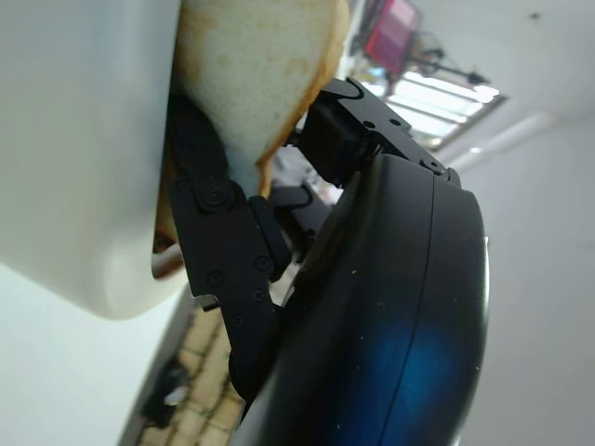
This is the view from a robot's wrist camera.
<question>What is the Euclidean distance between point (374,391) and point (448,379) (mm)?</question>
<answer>About 15 mm.</answer>
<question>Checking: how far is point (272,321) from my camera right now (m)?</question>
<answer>It's about 0.070 m away.</answer>
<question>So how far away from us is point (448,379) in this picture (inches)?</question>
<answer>I'd estimate 2.1 in.</answer>
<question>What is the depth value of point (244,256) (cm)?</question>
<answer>Depth: 7.6 cm.</answer>
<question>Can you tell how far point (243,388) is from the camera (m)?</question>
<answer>It's about 0.064 m away.</answer>
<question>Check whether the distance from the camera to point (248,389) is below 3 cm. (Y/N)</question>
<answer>N</answer>
